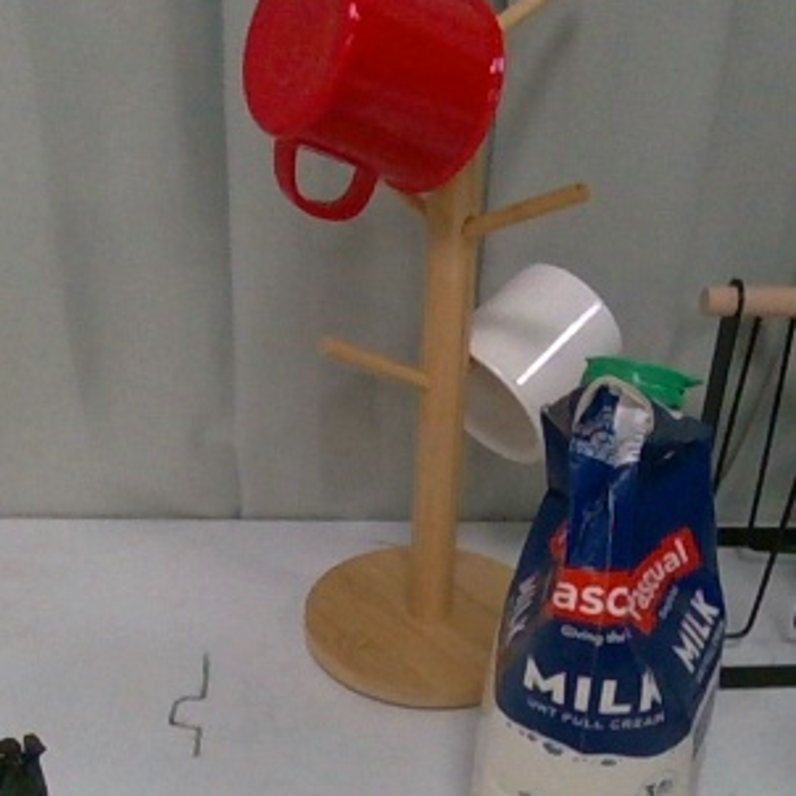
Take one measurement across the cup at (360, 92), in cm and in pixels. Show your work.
Actual size ≈ 9.0 cm
Edge pixels: (245, 50), (483, 137)
Size in the image = sqrt((483 - 245)^2 + (137 - 50)^2) = 253 px
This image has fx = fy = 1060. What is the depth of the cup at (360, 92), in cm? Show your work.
Distance = focal length * actual size / size in the image = 1060 * 9.0 / 253 = 37.7 cm
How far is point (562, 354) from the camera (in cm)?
47.0
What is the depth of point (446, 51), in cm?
36.2
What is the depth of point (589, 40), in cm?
45.5
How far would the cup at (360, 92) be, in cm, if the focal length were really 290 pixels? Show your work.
Distance = focal length * actual size / size in the image = 290 * 9.0 / 253 = 10.3 cm
